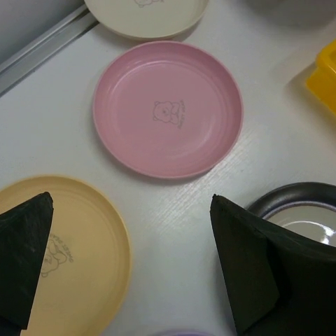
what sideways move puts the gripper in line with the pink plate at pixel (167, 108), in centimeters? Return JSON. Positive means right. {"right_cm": 4.0}
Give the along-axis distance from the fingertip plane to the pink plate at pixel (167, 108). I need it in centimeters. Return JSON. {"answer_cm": 22.7}
